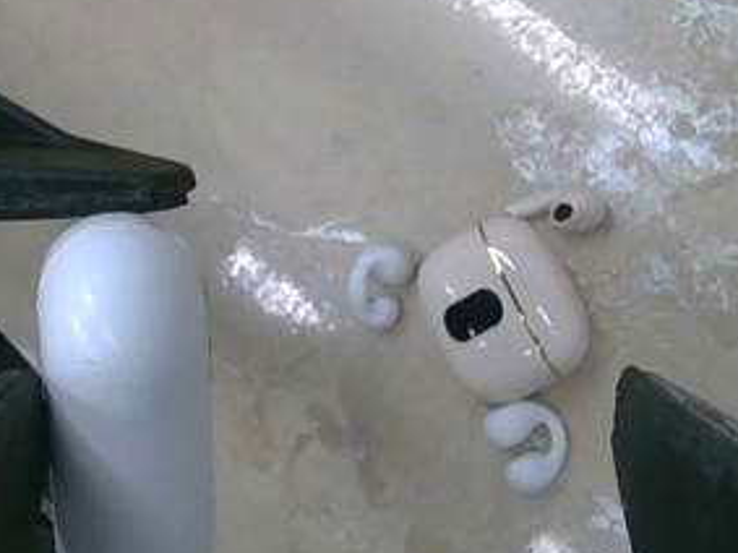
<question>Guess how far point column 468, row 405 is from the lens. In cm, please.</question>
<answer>That's 33.0 cm.</answer>
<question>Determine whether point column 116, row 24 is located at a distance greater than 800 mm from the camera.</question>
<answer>no</answer>
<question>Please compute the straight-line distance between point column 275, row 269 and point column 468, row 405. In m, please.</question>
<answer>Around 0.084 m, point to point.</answer>
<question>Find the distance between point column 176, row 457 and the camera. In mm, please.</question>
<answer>Somewhere near 148 mm.</answer>
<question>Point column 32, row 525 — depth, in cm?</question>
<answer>Roughly 13.6 cm from the viewpoint.</answer>
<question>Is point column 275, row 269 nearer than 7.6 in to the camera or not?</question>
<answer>no</answer>
